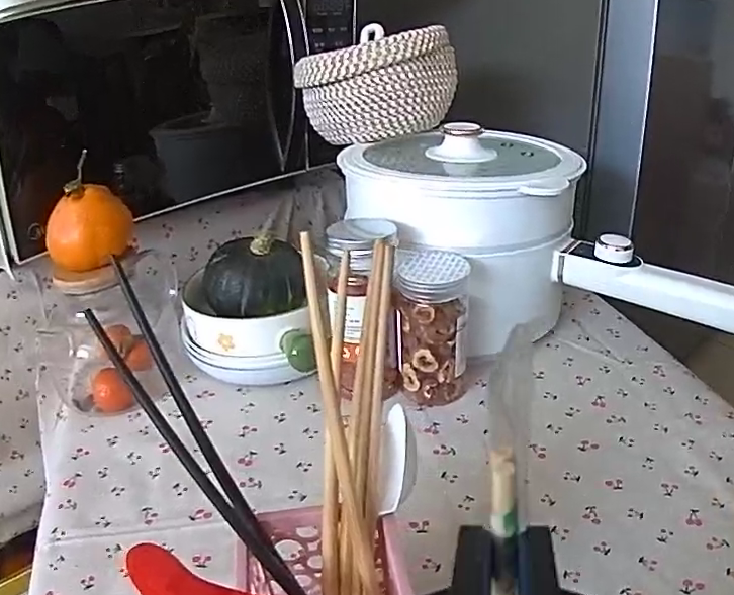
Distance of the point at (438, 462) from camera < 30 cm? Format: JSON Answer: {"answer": false}
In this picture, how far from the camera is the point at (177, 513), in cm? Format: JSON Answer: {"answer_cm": 41.7}
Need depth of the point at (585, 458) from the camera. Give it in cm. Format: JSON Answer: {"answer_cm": 44.3}
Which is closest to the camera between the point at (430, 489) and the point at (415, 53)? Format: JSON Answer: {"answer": "point at (430, 489)"}
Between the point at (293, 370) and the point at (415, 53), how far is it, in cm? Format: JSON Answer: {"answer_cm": 31.8}
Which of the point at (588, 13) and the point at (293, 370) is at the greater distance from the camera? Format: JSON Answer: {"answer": "point at (588, 13)"}
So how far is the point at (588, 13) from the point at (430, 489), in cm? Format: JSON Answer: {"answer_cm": 59.3}
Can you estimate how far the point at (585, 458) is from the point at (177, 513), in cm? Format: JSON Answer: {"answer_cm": 31.1}
